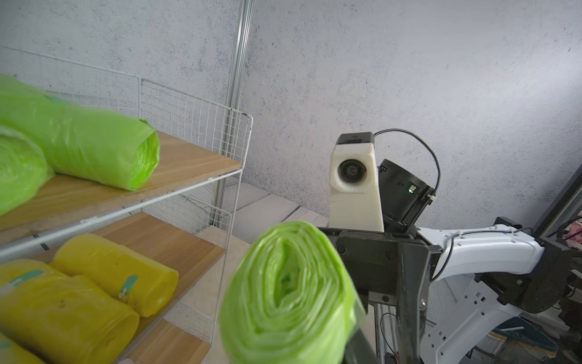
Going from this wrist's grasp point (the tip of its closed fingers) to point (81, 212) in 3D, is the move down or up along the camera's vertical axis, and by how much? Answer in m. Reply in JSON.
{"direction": "up", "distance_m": 0.039}

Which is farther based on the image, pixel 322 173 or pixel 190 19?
pixel 322 173

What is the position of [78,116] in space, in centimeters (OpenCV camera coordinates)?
(-15.6, -5.1, 14.5)

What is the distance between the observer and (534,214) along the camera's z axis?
57.2 centimetres

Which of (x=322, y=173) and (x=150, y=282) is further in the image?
(x=322, y=173)

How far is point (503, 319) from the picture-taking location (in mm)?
351

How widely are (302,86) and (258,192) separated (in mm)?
384

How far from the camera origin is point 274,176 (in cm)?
76.4

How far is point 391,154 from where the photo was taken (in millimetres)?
635

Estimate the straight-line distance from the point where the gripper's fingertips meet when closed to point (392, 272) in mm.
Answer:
99

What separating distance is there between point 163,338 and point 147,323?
27.5 cm

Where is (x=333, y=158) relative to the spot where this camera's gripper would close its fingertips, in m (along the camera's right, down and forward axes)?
(0.026, -0.074, 0.052)

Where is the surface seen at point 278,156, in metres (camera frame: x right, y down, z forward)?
(-0.071, -0.122, 0.740)

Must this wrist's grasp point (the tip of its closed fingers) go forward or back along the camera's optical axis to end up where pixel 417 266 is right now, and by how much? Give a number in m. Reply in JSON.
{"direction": "forward", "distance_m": 0.040}

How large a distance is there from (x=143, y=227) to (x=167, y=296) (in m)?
0.166

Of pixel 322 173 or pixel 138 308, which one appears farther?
pixel 322 173

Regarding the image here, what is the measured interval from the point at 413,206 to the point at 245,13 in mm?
716

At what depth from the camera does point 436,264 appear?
0.905ft

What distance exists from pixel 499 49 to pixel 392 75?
24.5 centimetres

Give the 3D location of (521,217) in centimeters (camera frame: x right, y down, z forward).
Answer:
(64.1, 6.5, 58.3)

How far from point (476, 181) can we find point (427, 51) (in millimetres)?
370

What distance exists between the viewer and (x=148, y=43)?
0.426m

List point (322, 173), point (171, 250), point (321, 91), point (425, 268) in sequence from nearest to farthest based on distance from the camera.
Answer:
1. point (425, 268)
2. point (171, 250)
3. point (321, 91)
4. point (322, 173)

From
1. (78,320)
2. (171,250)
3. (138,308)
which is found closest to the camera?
(78,320)

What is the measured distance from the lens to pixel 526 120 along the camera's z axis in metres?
0.527

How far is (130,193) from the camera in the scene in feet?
0.534

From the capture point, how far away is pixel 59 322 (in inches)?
7.00
